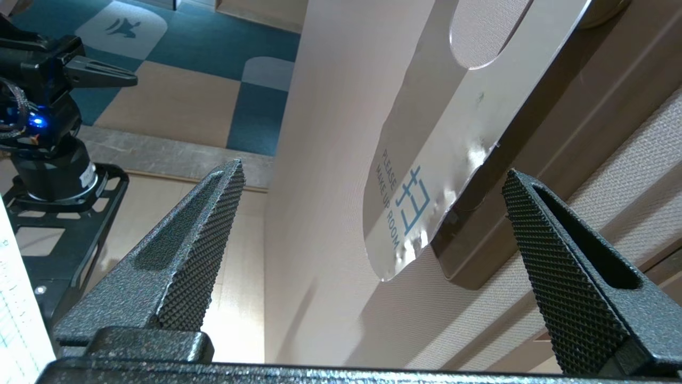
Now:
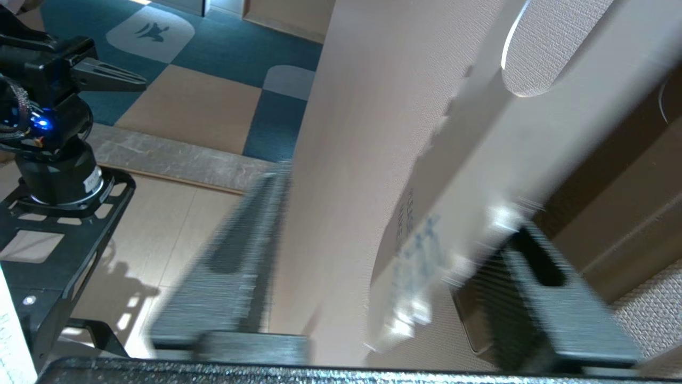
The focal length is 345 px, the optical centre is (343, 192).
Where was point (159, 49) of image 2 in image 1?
[132, 46]
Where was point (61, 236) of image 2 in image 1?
[62, 230]
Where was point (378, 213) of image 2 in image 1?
[363, 186]
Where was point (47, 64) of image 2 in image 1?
[41, 63]
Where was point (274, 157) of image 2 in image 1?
[258, 149]
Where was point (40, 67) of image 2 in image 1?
[36, 66]
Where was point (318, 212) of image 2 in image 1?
[307, 195]
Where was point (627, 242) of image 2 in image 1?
[547, 172]
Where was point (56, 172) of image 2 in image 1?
[53, 168]
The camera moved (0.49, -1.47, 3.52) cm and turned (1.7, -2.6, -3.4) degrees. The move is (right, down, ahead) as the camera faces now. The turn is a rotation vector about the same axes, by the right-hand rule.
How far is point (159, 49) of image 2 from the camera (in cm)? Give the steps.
Match in image 1: (132, 46)
Lens distortion: small
Corrected for the turn = (132, 46) rotated by (-1.7, 2.6, 3.4) degrees = (164, 50)
Shift in x = 164 − 159 = 5 px, too small to triangulate
Depth by eye ≈ 197.5 cm
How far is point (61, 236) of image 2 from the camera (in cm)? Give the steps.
Match in image 1: (62, 230)
Lens distortion: small
Corrected for the turn = (62, 230) rotated by (-1.7, 2.6, 3.4) degrees = (84, 223)
Shift in x = 84 − 61 = 23 px
Pixels from centre = 84 − 343 = -259 px
Depth = (focal length × move right − pixels from centre × move ahead) ÷ shift = (345 × 0.49 − (-259) × 3.52) ÷ 23 = (169.05 − (-911.68)) ÷ 23 = 1080.73 ÷ 23 = 47.0 cm
